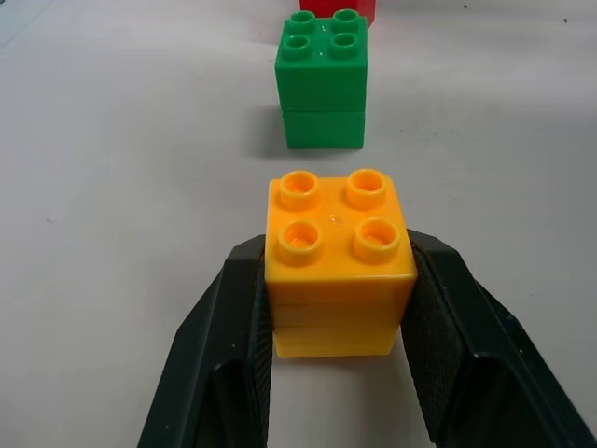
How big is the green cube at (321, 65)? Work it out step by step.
Physical span ≈ 3.4 cm
Opposite edges: (321, 19), (321, 110)
Span in pixels = 110 - 19 = 91 px
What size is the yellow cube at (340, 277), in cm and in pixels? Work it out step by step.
Physical span ≈ 4.6 cm
Opposite edges: (338, 177), (343, 356)
Span in pixels = √((343 - 338)² + (356 - 177)²) = 179 px
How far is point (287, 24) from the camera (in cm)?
13.4
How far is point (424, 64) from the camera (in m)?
0.174
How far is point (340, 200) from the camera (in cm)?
8.8
